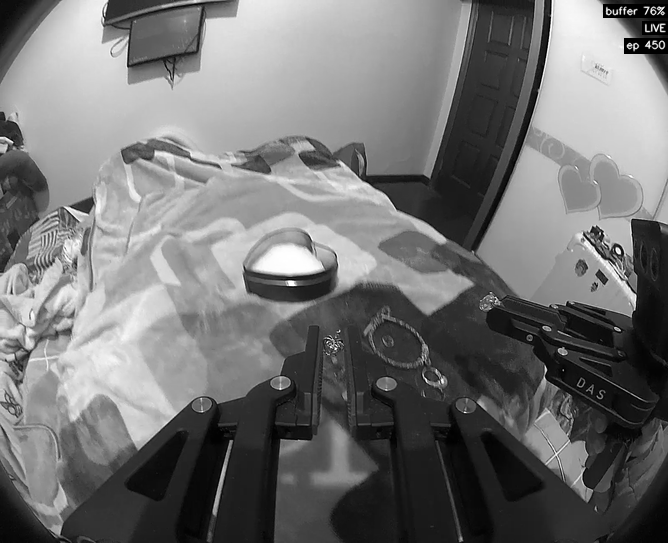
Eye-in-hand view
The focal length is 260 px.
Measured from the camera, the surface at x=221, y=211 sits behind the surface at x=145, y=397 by 22.1 centimeters.
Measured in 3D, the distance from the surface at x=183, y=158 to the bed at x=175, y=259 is 41.6 centimeters.
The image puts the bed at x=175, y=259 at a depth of 27.1 centimeters.
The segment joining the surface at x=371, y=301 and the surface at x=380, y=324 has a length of 3.0 centimeters.
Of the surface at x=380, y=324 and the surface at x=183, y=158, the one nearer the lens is the surface at x=380, y=324.
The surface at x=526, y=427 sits 17.8 centimeters from the camera.
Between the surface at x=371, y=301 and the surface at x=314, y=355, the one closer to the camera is the surface at x=314, y=355.
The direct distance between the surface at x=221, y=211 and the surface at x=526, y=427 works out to 48.8 centimeters.
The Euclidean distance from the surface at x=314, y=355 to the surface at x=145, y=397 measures 14.5 centimeters.
